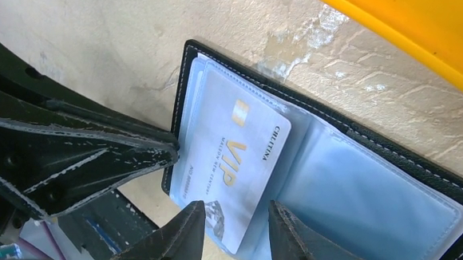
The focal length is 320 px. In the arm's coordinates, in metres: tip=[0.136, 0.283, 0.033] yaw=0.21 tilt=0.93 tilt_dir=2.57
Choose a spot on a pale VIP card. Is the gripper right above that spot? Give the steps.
Pale VIP card: at (239, 137)
Where the gripper would land: (247, 203)
Gap right in the image: about -0.004 m
Gap up in the image: about 0.033 m
Image right, in the arm's axes = (cos(yaw), sin(yaw)) = (cos(0.21), sin(0.21)) = (0.978, 0.208)
Image up, in the arm's axes = (-sin(yaw), cos(yaw)) = (-0.208, 0.978)
Move = gap right * image right + gap up * image up = -0.004 * (0.978, 0.208) + 0.033 * (-0.208, 0.978) = (-0.011, 0.031) m
New position = tip + move = (0.136, 0.283) + (-0.011, 0.031) = (0.125, 0.314) m
Distance to move = sqrt((-0.011)^2 + 0.031^2) = 0.033 m
Lined up (within 0.02 m)? 0.033 >= 0.02, so no
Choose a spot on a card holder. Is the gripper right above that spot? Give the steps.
Card holder: at (397, 210)
Where the gripper would land: (247, 203)
Gap right in the image: about 0.067 m
Gap up in the image: about 0.013 m (measured parallel to the ground, though from here the point appears below the landing spot)
Image right, in the arm's axes = (cos(yaw), sin(yaw)) = (cos(0.21), sin(0.21)) = (0.978, 0.208)
Image up, in the arm's axes = (-sin(yaw), cos(yaw)) = (-0.208, 0.978)
Move = gap right * image right + gap up * image up = 0.067 * (0.978, 0.208) + 0.013 * (-0.208, 0.978) = (0.063, 0.027) m
New position = tip + move = (0.136, 0.283) + (0.063, 0.027) = (0.199, 0.310) m
Distance to move = sqrt(0.063^2 + 0.027^2) = 0.069 m
Lined up (within 0.02 m)? 0.069 >= 0.02, so no
